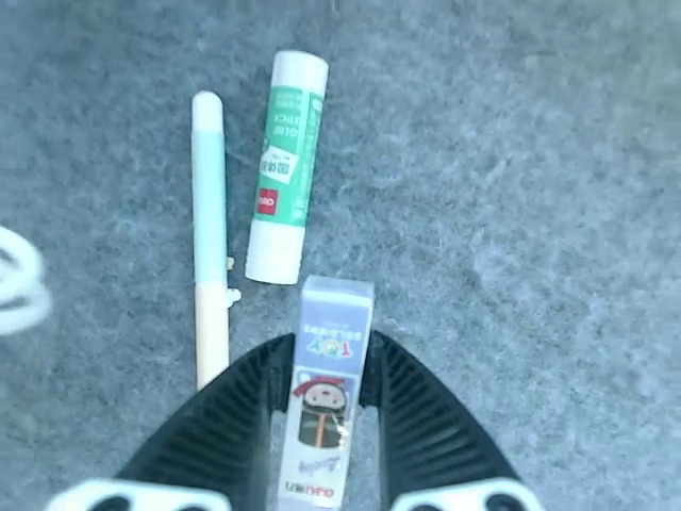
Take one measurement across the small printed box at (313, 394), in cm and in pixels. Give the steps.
True span ≈ 1.6 cm
Opposite edges: (291, 392), (356, 400)
Span in the image = sqrt((356 - 291)^2 + (400 - 392)^2) = 65 px
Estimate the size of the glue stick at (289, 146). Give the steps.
True span ≈ 8.1 cm
Opposite edges: (270, 283), (303, 52)
Span in the image = sqrt((303 - 270)^2 + (283 - 52)^2) = 233 px
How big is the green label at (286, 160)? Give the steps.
True span ≈ 4.7 cm
Opposite edges: (278, 222), (297, 88)
Span in the image = sqrt((297 - 278)^2 + (222 - 88)^2) = 135 px
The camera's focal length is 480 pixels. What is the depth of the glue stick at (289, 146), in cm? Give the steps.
Depth = focal length * true span / span in the image = 480 * 8.1 / 233 = 16.7 cm
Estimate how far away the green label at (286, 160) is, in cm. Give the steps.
Depth = focal length * true span / span in the image = 480 * 4.7 / 135 = 16.7 cm
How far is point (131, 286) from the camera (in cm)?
19.2
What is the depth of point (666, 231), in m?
0.182
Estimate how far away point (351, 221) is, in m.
0.187
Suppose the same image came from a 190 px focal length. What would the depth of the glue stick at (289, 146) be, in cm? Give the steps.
Depth = focal length * true span / span in the image = 190 * 8.1 / 233 = 6.6 cm
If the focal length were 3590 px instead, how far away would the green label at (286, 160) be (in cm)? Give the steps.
Depth = focal length * true span / span in the image = 3590 * 4.7 / 135 = 125.0 cm
